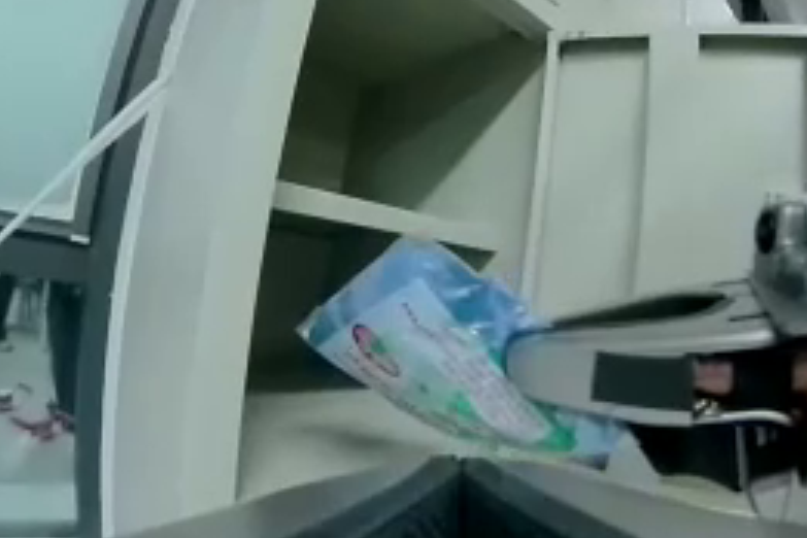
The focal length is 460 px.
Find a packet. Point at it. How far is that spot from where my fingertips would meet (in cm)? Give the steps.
Where the fingertips would meet: pixel (489, 443), depth ≈ 11.0 cm
Packet: pixel (428, 344), depth ≈ 18.9 cm
Ahead = object depth - fingertip depth = 18.9 - 11.0 = 7.9 cm
Right of the fingertips ≈ -2.0 cm
Down from the fingertips ≈ -0.5 cm
Straight-line distance = √(ahead² + right² + down²) = √(7.9² + (-2.0)² + (-0.5)²) = 8.2 cm
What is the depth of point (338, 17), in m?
0.501
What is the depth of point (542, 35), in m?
0.457
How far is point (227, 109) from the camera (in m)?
0.266
